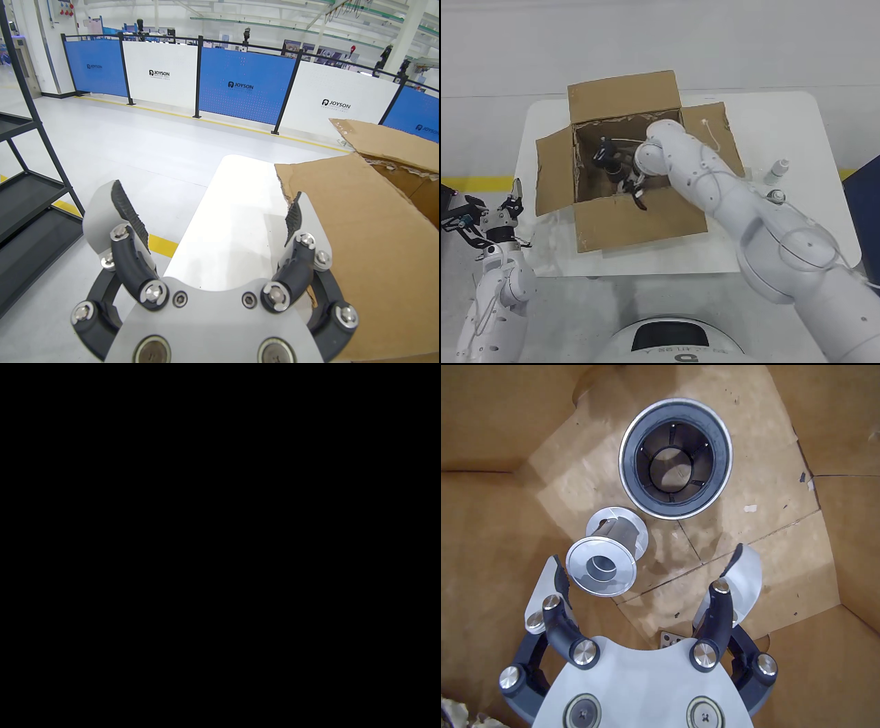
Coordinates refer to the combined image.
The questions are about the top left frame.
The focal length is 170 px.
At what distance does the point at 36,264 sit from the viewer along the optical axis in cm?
76.4

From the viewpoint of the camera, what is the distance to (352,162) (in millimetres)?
217

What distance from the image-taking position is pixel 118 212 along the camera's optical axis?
0.084 m

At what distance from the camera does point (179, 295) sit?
0.062 meters

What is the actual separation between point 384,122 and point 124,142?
370.1 centimetres

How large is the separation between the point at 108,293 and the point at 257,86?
301.8 cm

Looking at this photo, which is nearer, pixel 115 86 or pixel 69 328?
pixel 69 328

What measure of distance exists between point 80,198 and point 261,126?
2.721 m

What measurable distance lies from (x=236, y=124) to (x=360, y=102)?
186.4 centimetres

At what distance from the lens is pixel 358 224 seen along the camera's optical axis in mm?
161

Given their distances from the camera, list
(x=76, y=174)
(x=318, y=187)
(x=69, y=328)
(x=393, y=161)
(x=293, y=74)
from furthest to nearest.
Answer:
(x=293, y=74), (x=76, y=174), (x=69, y=328), (x=393, y=161), (x=318, y=187)

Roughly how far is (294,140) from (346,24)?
11.301ft

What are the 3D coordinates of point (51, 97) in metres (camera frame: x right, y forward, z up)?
(-3.346, 3.123, 1.829)

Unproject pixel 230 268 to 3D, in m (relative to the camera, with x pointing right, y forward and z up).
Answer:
(0.025, 0.239, -0.120)

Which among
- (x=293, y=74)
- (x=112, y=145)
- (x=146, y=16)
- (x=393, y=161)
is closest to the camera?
(x=393, y=161)

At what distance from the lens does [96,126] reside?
7.301ft

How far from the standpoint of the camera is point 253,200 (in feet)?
1.193

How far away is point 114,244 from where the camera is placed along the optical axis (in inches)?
2.97

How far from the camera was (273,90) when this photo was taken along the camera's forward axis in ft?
8.170

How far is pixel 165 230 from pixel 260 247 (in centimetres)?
91.5

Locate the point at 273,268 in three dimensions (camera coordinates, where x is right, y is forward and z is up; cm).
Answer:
(9.2, 24.7, -12.4)

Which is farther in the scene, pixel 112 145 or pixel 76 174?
pixel 112 145

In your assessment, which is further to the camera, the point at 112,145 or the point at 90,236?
the point at 112,145
